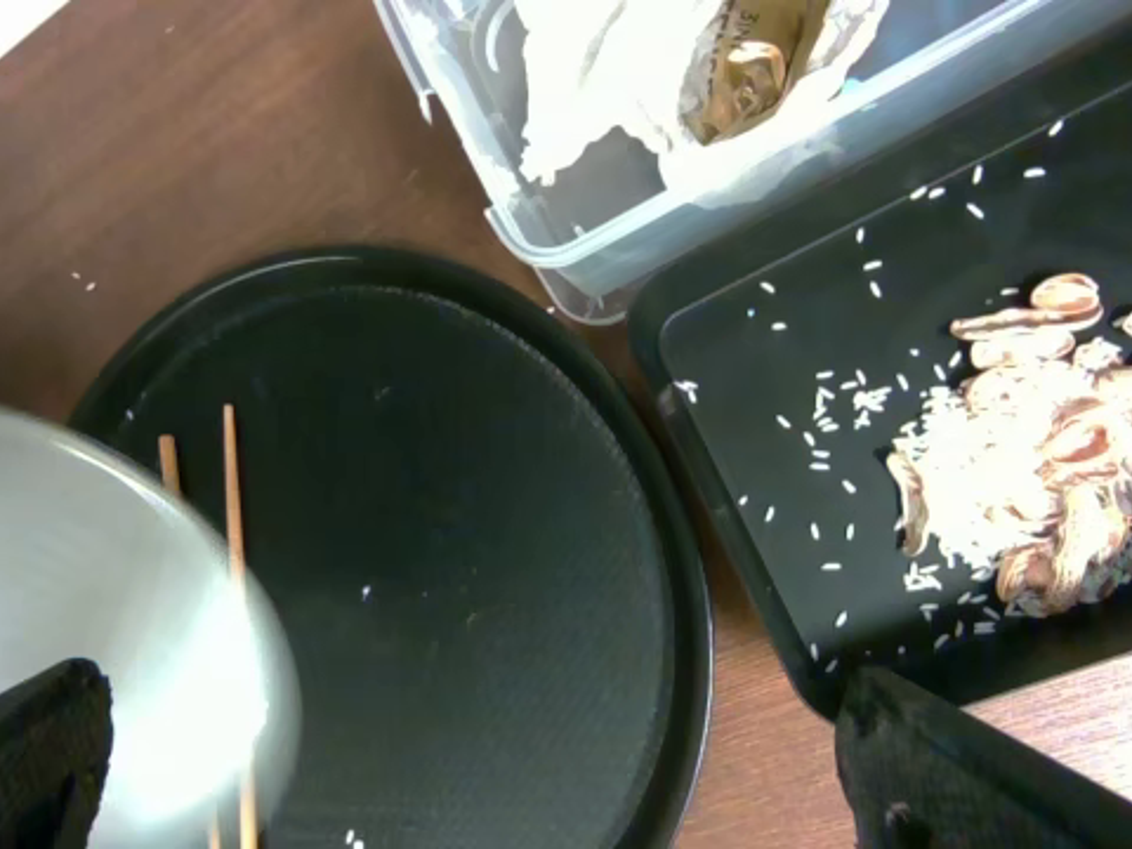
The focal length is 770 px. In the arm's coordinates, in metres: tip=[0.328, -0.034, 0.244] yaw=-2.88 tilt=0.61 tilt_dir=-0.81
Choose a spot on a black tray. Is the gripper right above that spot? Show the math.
Black tray: at (1123, 215)
Going straight down, the gripper lands at: (653, 557)
Offset right in the image ≈ 0.174 m
Offset up in the image ≈ 0.131 m
Image right, in the arm's axes = (cos(yaw), sin(yaw)) = (cos(-2.88), sin(-2.88)) = (-0.966, -0.259)
Image up, in the arm's axes = (-sin(yaw), cos(yaw)) = (0.259, -0.966)
Move = offset right × image right + offset up × image up = 0.174 × (-0.966, -0.259) + 0.131 × (0.259, -0.966) = (-0.134, -0.172) m
Target = tip + move = (0.328, -0.034) + (-0.134, -0.172) = (0.194, -0.206) m
Distance to move = √((-0.134)² + (-0.172)²) = 0.218 m
Lined up (within 0.02 m)? 0.218 ≥ 0.02, so no
